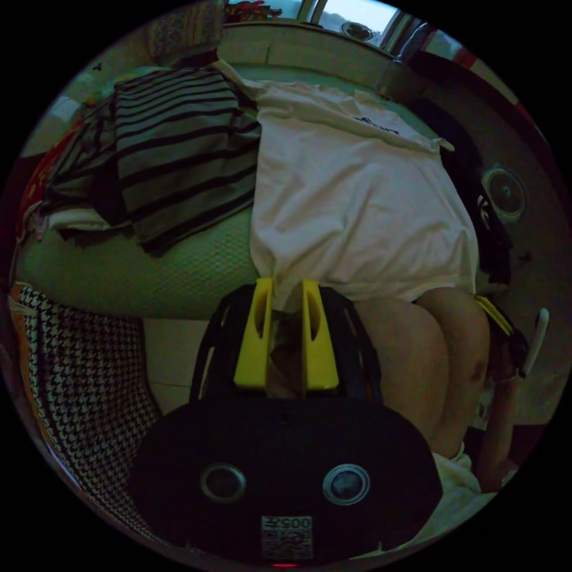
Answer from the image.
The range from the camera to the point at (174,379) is 79 centimeters.
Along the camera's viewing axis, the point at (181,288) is 27 centimeters out.
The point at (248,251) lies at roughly 29 centimeters from the camera.
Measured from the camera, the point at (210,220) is 27 centimeters away.
